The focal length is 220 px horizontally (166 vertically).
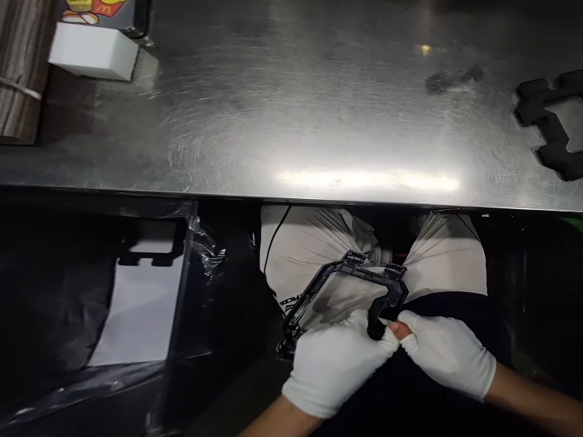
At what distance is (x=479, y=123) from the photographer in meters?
0.21

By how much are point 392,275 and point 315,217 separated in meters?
0.20

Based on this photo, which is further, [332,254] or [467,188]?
[332,254]

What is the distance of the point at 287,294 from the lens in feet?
1.46

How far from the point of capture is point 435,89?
0.777ft

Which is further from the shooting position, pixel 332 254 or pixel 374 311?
pixel 332 254

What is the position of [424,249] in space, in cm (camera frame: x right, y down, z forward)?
(26.2, 9.4, 42.3)

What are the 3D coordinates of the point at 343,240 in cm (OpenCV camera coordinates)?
(8.7, 5.7, 44.2)

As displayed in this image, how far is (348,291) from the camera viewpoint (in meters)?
0.39

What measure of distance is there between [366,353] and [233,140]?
0.37 metres

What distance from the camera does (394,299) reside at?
30.2 centimetres

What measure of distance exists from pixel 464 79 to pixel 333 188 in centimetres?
26.5

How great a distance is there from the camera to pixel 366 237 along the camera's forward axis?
561 millimetres

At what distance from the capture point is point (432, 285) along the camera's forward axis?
35.3 centimetres

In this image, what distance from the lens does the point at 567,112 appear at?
16.7cm

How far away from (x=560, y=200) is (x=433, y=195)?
18.0cm

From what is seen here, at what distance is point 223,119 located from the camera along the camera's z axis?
13.03 inches

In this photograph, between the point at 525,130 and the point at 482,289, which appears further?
the point at 482,289

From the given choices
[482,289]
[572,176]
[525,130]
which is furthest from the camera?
[482,289]

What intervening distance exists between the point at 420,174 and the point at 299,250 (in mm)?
271

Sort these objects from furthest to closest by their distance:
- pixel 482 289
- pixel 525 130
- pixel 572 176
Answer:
pixel 482 289 > pixel 525 130 > pixel 572 176

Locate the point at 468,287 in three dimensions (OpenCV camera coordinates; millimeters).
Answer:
(307, 184, 327)

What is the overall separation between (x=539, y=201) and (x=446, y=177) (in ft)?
0.45
